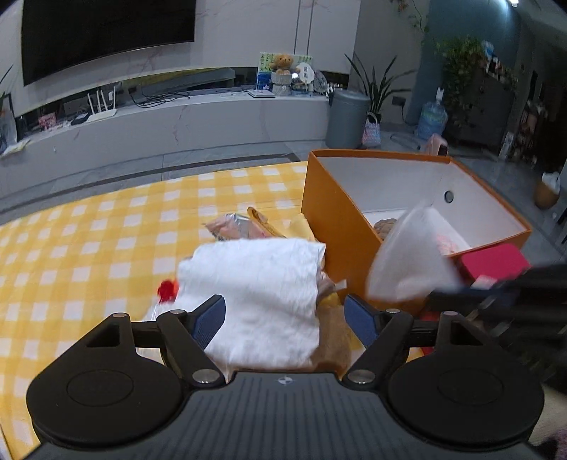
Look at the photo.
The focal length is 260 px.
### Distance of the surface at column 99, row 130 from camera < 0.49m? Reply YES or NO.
NO

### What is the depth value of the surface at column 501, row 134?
2.140m

